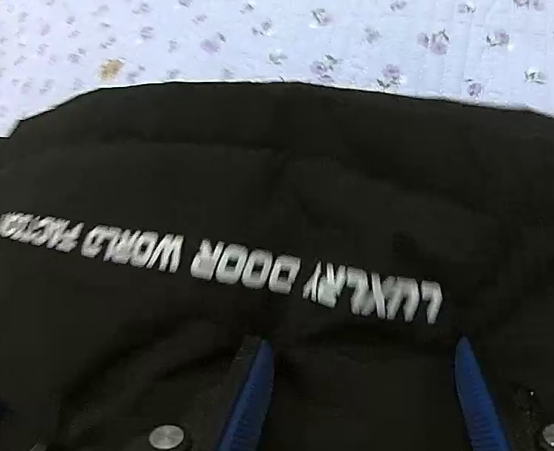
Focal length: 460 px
The z-distance from the camera to the spot at pixel x=163, y=317 is 4.8 inches.
The z-distance from the camera to the spot at pixel x=462, y=180 is 4.7 inches.
The z-distance from the camera to the spot at pixel x=484, y=378 is 3.5 inches.
The z-distance from the camera to the spot at pixel x=247, y=163 is 5.4 inches.
The z-distance from the camera to the spot at pixel x=431, y=144 is 4.8 inches.
